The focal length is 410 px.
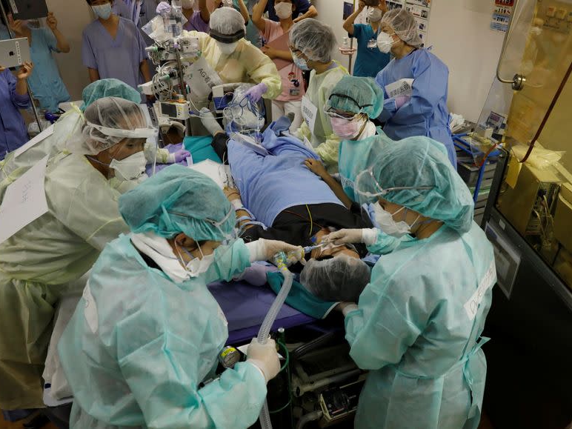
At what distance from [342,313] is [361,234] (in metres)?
0.33

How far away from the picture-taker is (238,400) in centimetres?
101

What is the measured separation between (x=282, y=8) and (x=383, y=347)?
10.9 ft

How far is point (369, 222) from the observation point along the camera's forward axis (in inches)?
74.6

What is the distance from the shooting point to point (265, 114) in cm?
334

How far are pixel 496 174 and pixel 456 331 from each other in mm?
1030

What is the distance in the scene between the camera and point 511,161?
1.77m

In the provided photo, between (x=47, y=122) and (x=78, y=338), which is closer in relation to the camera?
(x=78, y=338)

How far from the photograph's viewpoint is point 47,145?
6.12 feet

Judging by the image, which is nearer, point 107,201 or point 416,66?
point 107,201

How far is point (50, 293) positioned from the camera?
5.23ft

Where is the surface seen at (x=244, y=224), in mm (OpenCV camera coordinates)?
(-193, 45, 1895)

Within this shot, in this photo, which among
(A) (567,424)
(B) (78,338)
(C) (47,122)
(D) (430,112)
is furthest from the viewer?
(C) (47,122)

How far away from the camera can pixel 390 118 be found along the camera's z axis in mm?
2742

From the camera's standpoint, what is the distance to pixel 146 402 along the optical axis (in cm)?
91

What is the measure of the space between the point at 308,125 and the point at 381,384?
1780mm

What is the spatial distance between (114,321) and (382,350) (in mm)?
706

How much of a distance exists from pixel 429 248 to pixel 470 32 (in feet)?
8.90

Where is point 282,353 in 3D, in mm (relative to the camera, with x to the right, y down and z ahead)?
(-11, 444, 1314)

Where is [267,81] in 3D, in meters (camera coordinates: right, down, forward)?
(-0.13, -0.91, 2.80)

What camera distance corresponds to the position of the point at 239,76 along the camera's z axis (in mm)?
2939

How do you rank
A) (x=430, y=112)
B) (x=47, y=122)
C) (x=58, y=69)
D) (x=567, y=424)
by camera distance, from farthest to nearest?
(x=58, y=69) > (x=47, y=122) > (x=430, y=112) > (x=567, y=424)
